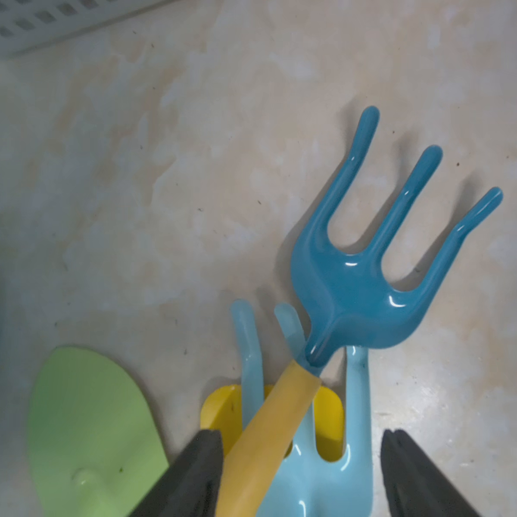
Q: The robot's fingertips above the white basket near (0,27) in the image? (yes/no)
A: No.
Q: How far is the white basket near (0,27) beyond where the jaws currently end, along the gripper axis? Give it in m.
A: Looks like 0.085 m.
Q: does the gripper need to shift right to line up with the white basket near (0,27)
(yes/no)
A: no
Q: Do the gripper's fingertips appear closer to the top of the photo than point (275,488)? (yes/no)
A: Yes.
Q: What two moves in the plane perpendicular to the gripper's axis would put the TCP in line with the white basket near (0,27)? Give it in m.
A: You'd move 0.119 m to the left and 0.118 m up.
